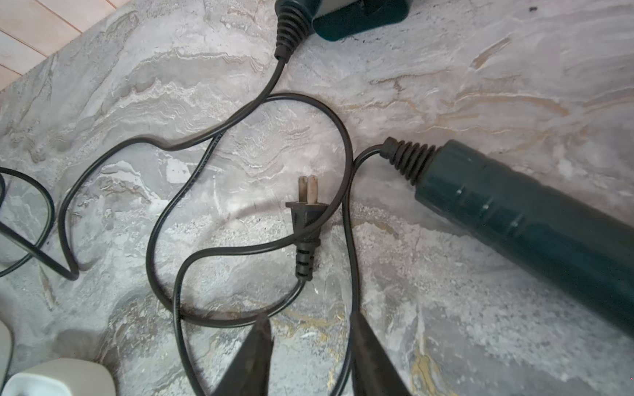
Operator: From the camera, how far is pixel (426, 267) in inches? Format: JSON
Robot: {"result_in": 5.5}
Operator: Depth ordering question: the marble table located at (469, 67) in front of pixel (58, 89) relative to the camera? Format: JSON
Robot: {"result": true}
Operator: For this image, determine the depth of pixel (502, 145). (Unit: inches) Format: JSON
Robot: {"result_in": 5.3}
Operator: Estimate the camera's range to pixel (414, 175). (Unit: inches) Format: JSON
Robot: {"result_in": 5.1}
Operator: Is distance camera to pixel (449, 380) smaller than 2 inches? Format: JSON
Robot: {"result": false}
